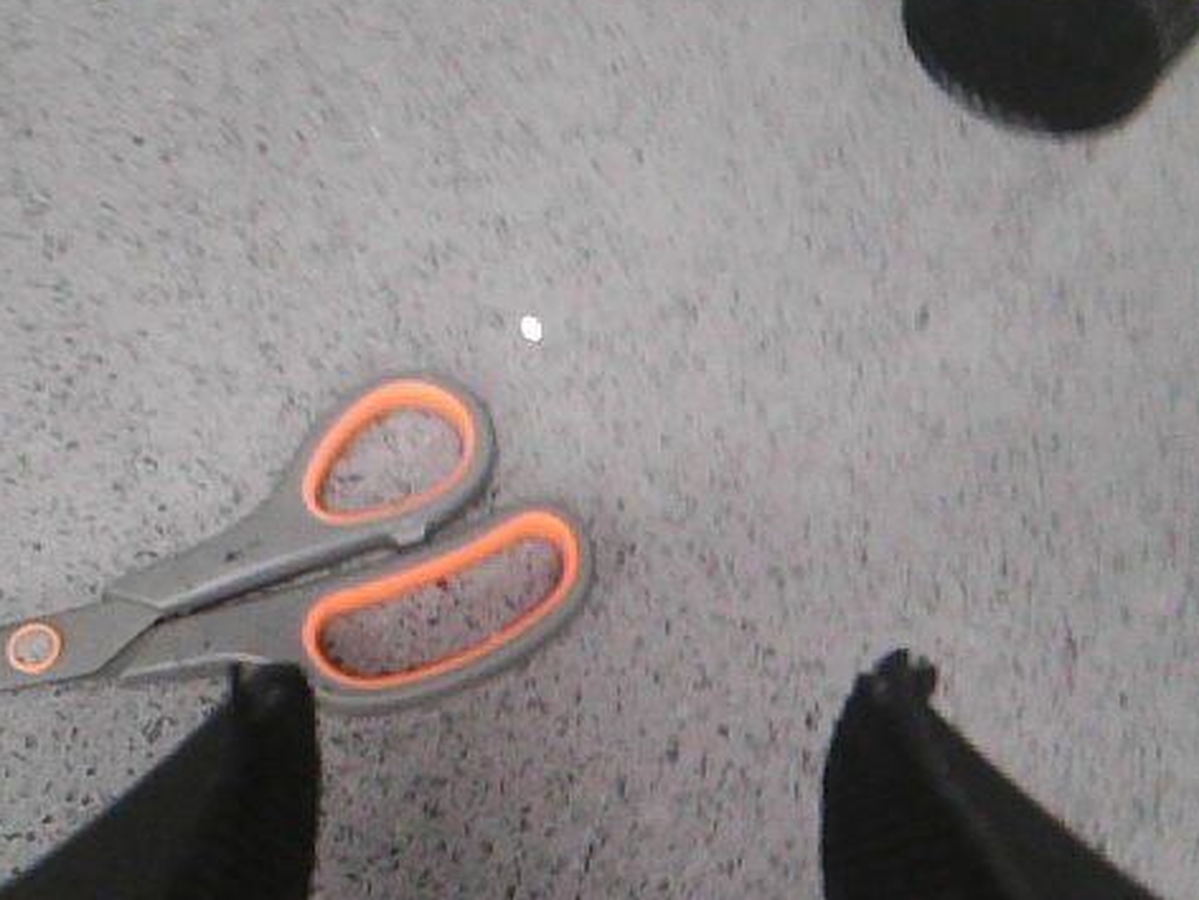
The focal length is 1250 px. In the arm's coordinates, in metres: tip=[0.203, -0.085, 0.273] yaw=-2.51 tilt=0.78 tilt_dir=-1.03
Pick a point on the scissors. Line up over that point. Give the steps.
Scissors: at (232, 603)
Going straight down, the gripper lands at: (482, 872)
Offset right in the picture ~ -0.058 m
Offset up in the picture ~ 0.054 m
Picture right, in the arm's axes = (cos(yaw), sin(yaw)) = (cos(-2.51), sin(-2.51)) = (-0.807, -0.590)
Picture up, in the arm's axes = (-sin(yaw), cos(yaw)) = (0.590, -0.807)
Move = offset right * picture right + offset up * picture up = -0.058 * (-0.807, -0.590) + 0.054 * (0.590, -0.807) = (0.079, -0.009) m
New position = tip + move = (0.203, -0.085) + (0.079, -0.009) = (0.282, -0.094) m
Distance to move = sqrt(0.079**2 + (-0.009)**2) = 0.080 m
Already lined up (within 0.02 m)? 0.080 >= 0.02, so no
